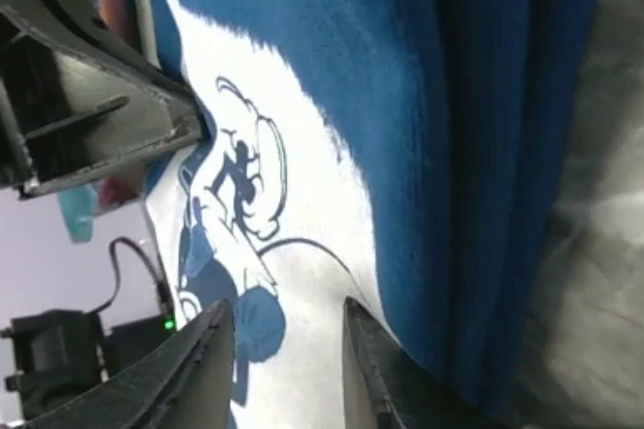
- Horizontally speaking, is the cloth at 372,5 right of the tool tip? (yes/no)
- yes
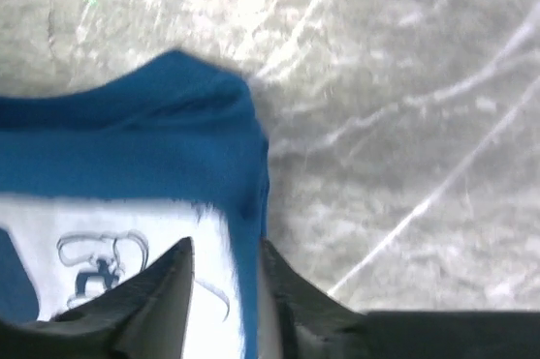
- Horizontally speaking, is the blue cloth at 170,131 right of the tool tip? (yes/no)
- no
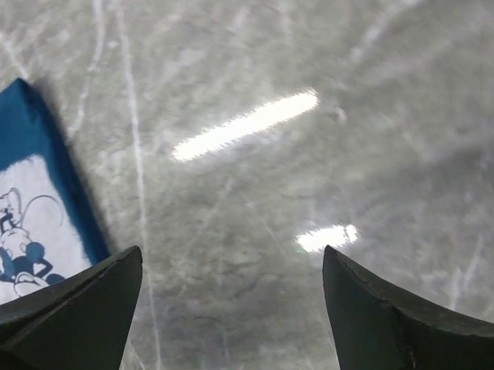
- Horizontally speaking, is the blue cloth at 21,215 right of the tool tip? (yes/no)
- no
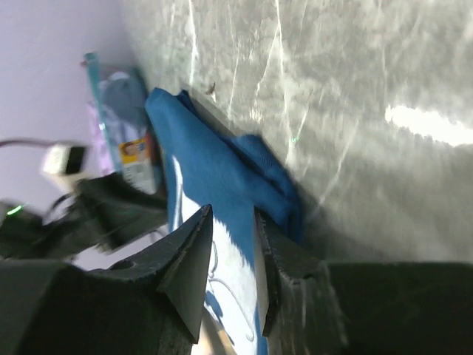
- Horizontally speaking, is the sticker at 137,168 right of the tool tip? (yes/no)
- no
